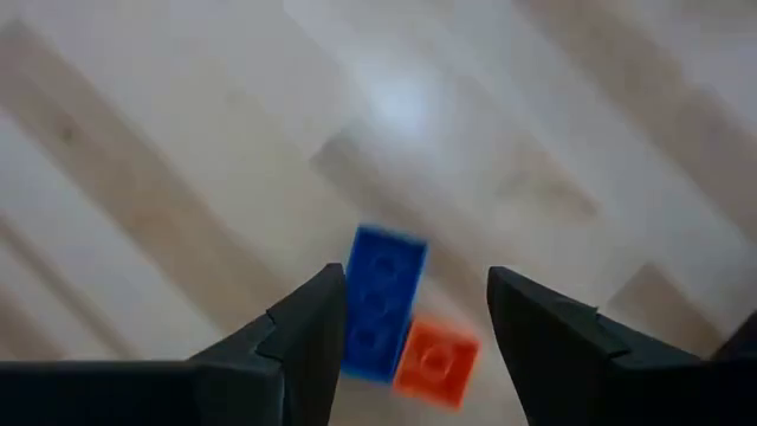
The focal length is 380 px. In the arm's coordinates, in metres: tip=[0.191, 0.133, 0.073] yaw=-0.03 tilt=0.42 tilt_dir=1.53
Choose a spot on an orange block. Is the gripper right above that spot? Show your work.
Orange block: pixel (438, 357)
Going straight down, the gripper lands at: (408, 266)
Gap right in the picture ≈ 0.013 m
Gap up in the picture ≈ -0.040 m
Picture right, in the arm's axes = (cos(yaw), sin(yaw)) = (cos(-0.03), sin(-0.03)) = (1.000, -0.030)
Picture up, in the arm's axes = (-sin(yaw), cos(yaw)) = (0.030, 1.000)
Move = gap right × picture right + gap up × picture up = 0.013 × (1.000, -0.030) + (-0.040) × (0.030, 1.000) = (0.012, -0.040) m
Goal = tip + move = (0.191, 0.133) + (0.012, -0.040) = (0.203, 0.093) m
Distance to move = √(0.012² + (-0.040)²) = 0.042 m
Lined up (within 0.02 m)? 0.042 ≥ 0.02, so no
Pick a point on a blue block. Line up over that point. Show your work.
Blue block: pixel (385, 304)
Going straight down, the gripper lands at: (408, 266)
Gap right in the picture ≈ -0.010 m
Gap up in the picture ≈ -0.016 m
Picture right, in the arm's axes = (cos(yaw), sin(yaw)) = (cos(-0.03), sin(-0.03)) = (1.000, -0.030)
Picture up, in the arm's axes = (-sin(yaw), cos(yaw)) = (0.030, 1.000)
Move = gap right × picture right + gap up × picture up = -0.010 × (1.000, -0.030) + (-0.016) × (0.030, 1.000) = (-0.010, -0.016) m
Goal = tip + move = (0.191, 0.133) + (-0.010, -0.016) = (0.181, 0.117) m
Distance to move = √((-0.010)² + (-0.016)²) = 0.019 m
Lined up before moving (within 0.02 m)? 0.019 < 0.02, so yes
